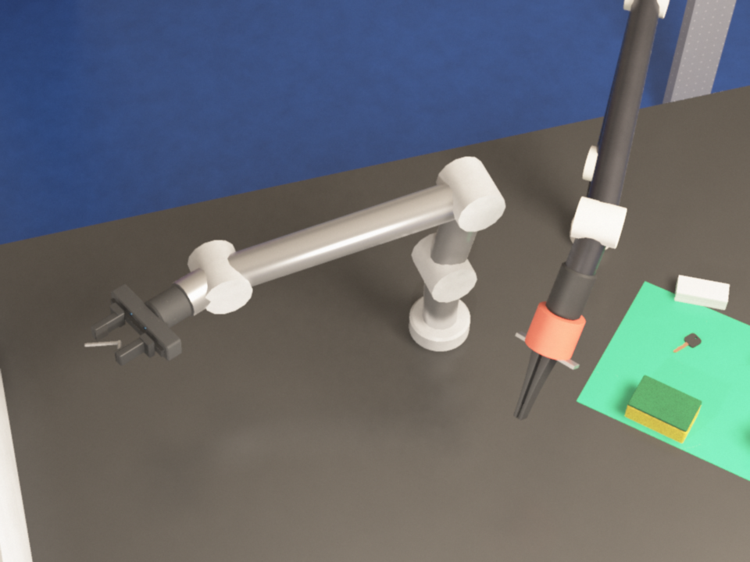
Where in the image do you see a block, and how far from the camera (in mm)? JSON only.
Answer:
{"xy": [701, 292], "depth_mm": 2340}

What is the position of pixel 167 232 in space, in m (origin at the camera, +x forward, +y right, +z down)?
(2.436, -0.360, -0.085)

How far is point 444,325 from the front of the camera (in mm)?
2263

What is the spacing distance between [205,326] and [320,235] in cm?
34.5

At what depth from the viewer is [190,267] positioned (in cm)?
211.5

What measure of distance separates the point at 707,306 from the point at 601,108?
58.06 inches

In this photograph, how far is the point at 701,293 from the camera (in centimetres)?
233.9

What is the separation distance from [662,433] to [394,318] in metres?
0.471

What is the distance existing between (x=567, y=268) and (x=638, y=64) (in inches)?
13.58

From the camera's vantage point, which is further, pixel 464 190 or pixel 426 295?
pixel 426 295

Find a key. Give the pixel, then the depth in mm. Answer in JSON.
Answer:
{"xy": [689, 342], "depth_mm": 2299}

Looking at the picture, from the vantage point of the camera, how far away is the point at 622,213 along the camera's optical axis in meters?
1.885

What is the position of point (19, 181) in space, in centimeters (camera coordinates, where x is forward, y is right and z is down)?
(354.7, -89.7, -25.2)

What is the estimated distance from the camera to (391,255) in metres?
2.410

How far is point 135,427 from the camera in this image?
2.189 m

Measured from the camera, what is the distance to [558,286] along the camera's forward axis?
192.9 centimetres

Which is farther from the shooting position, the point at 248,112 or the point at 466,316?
the point at 248,112

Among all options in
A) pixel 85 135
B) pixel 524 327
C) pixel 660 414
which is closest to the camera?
pixel 660 414

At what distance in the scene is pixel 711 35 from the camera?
11.361 ft
